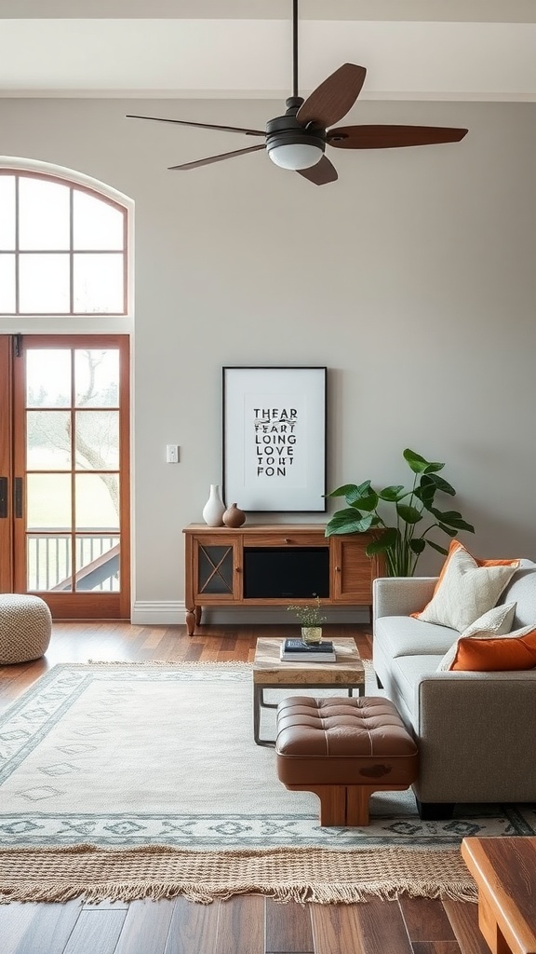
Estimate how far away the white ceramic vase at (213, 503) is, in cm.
571.1
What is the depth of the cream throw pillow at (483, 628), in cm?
326.4
